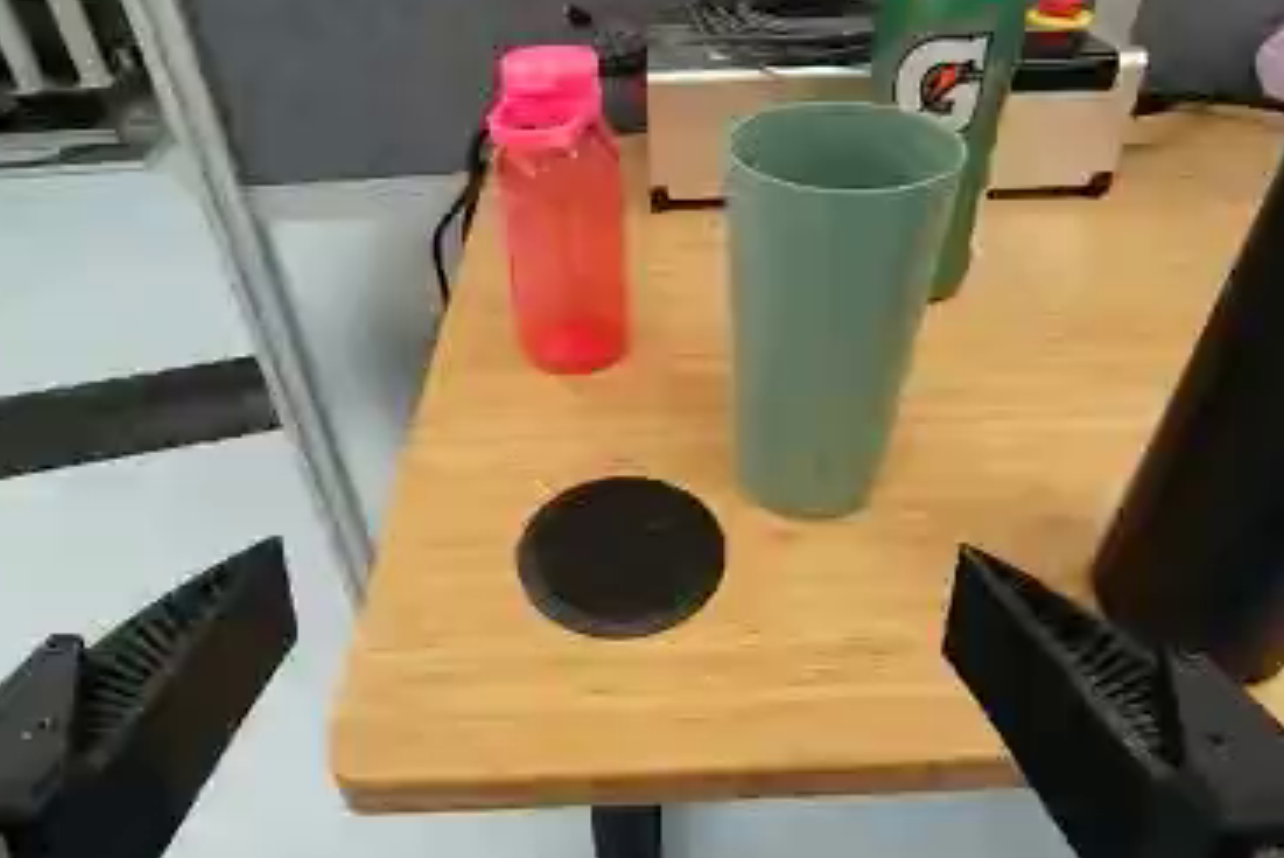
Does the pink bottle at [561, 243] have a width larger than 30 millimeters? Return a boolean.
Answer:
true
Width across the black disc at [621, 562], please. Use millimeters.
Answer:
93 millimeters
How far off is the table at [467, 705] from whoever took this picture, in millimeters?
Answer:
320 millimeters
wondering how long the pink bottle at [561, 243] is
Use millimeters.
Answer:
176 millimeters
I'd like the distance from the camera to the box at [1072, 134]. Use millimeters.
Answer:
600 millimeters
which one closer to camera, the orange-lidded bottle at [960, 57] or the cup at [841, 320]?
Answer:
the cup
